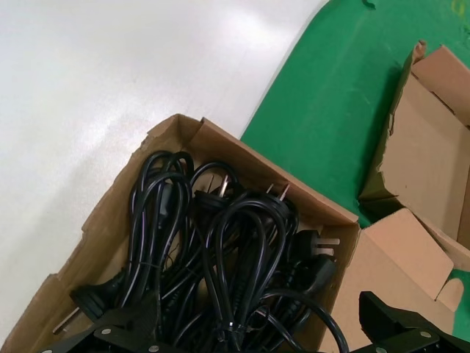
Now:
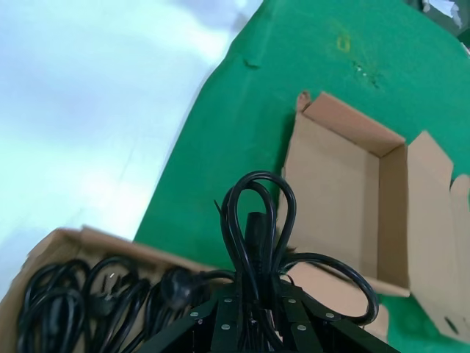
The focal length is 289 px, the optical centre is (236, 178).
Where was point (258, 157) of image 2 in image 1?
[359, 101]
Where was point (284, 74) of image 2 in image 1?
[395, 24]
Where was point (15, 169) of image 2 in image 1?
[130, 53]
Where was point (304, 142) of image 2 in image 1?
[405, 99]
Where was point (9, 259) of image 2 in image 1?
[118, 140]
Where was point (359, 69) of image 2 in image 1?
[469, 37]
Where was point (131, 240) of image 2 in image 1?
hidden
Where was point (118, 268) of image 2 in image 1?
[220, 174]
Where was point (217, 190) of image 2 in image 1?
[316, 124]
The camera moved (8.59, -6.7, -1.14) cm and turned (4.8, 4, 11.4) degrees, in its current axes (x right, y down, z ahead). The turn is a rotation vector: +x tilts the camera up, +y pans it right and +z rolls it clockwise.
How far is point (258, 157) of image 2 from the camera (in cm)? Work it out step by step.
In image 1: (359, 101)
Lens distortion: small
Corrected for the turn = (359, 101) rotated by (-4.8, -4, -11.4) degrees = (319, 108)
Shift in x = 319 - 258 = 61 px
Pixels from centre = 319 - 236 = 83 px
Depth = (focal length · move right - pixels from centre · move ahead) / shift = (289 · 8.59 - 83 · (-1.14)) / 61 = (2482.51 - (-94.62)) / 61 = 2577.13 / 61 = 42.2 cm
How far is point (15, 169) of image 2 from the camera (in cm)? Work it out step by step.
In image 1: (130, 53)
Lens distortion: small
Corrected for the turn = (130, 53) rotated by (-4.8, -4, -11.4) degrees = (90, 102)
Shift in x = 90 - 15 = 75 px
Pixels from centre = 90 - 236 = -146 px
Depth = (focal length · move right - pixels from centre · move ahead) / shift = (289 · 8.59 - (-146) · (-1.14)) / 75 = (2482.51 - 166.44) / 75 = 2316.07 / 75 = 30.9 cm
